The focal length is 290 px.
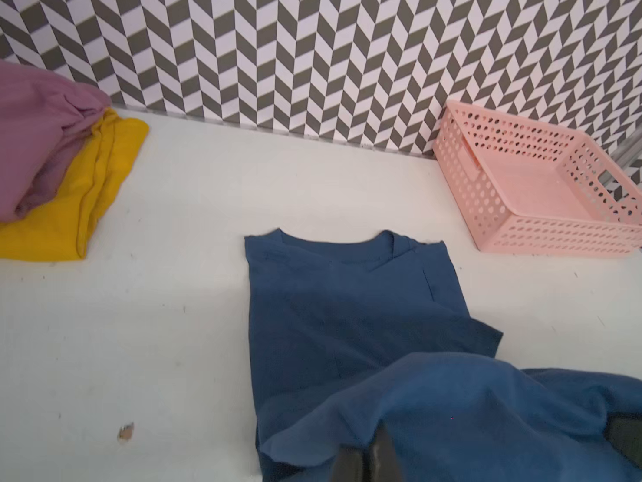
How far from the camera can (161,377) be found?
245 mm

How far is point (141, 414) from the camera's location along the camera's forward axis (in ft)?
0.75

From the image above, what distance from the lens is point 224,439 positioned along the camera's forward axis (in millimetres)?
227

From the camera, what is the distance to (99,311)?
0.27m

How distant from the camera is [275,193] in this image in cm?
39.7

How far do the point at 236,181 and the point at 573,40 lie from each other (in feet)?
1.81

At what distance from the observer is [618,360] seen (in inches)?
13.69

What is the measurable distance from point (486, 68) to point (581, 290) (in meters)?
0.36

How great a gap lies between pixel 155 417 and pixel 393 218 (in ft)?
1.11

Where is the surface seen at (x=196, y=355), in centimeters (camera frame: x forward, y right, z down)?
(26.0, -10.7, 9.5)

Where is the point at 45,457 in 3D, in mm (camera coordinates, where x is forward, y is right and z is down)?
(206, -186, 137)

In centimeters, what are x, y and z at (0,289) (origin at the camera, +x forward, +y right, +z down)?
(26.5, -26.6, 3.9)

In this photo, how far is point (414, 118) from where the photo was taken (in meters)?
0.51

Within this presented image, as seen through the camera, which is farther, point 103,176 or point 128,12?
point 128,12

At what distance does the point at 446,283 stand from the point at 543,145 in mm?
426

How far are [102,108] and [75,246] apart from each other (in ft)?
0.53

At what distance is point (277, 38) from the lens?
16.24 inches

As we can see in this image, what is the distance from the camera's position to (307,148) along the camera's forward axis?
0.46m

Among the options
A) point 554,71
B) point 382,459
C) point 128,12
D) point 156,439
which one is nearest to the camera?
point 382,459

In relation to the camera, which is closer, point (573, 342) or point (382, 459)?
point (382, 459)

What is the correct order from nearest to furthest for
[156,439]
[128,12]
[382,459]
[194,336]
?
[382,459], [156,439], [194,336], [128,12]

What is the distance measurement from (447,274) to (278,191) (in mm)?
244
